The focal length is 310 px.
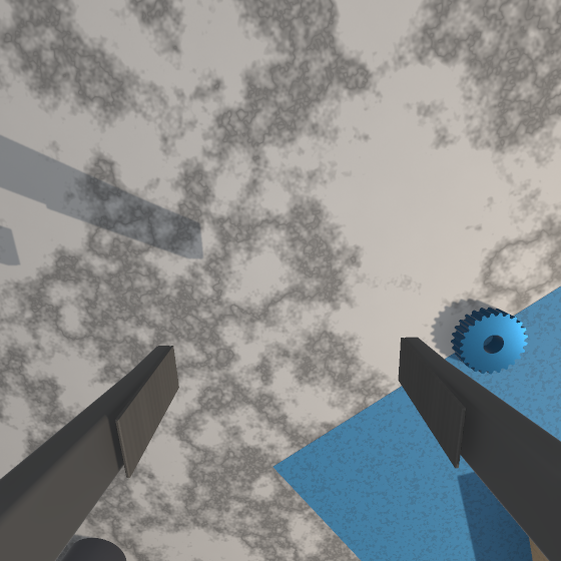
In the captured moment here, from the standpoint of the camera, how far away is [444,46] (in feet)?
0.516

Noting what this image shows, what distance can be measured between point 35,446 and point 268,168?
248 millimetres

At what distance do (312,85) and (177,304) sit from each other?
143mm

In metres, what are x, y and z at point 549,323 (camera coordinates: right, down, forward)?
(0.167, 0.026, 0.194)

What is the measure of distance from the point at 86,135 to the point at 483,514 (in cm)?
36.4

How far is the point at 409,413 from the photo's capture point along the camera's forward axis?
210mm

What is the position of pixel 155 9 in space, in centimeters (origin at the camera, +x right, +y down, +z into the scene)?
(-6.1, -13.4, 15.4)

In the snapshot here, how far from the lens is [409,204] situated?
0.177m

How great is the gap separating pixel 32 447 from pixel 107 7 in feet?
0.902

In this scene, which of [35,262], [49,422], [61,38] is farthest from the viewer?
[49,422]

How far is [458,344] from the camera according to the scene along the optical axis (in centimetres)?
19.0

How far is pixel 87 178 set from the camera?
174 mm

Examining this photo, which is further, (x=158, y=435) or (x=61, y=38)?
(x=158, y=435)

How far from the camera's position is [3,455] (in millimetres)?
221

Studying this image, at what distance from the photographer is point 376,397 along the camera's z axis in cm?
20.8

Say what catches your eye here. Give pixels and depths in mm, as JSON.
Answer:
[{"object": "gear", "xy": [496, 348], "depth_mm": 191}]

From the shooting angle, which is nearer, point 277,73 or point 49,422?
point 277,73

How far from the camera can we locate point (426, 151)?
6.67 inches
